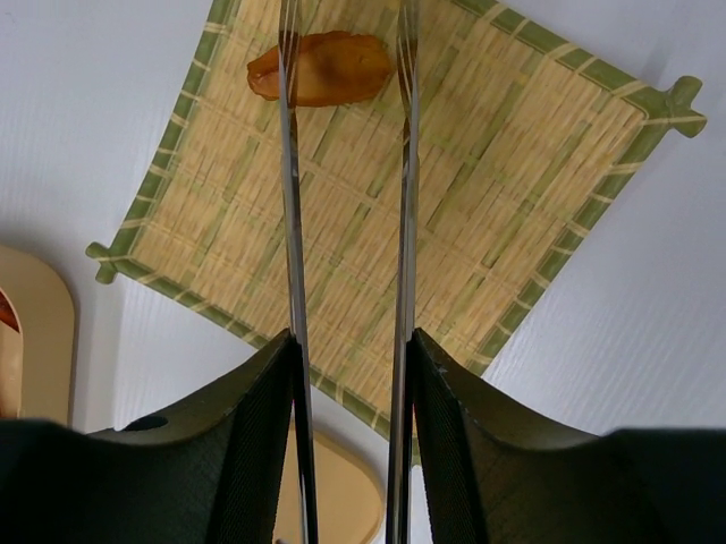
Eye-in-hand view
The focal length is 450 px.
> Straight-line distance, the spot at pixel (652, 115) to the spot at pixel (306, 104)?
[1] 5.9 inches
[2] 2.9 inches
1
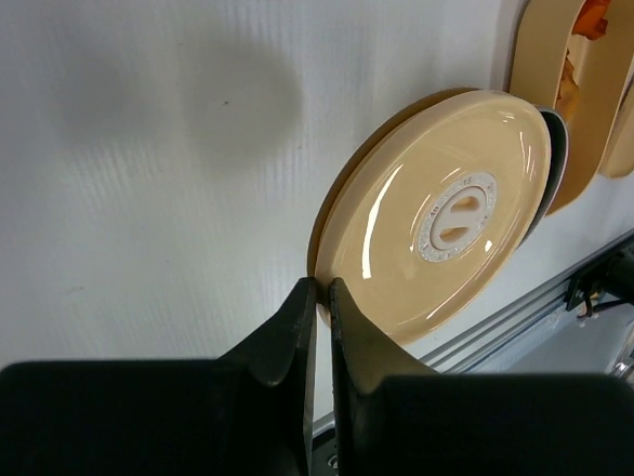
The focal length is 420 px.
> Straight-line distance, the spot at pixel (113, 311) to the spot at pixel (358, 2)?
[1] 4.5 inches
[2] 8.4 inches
2
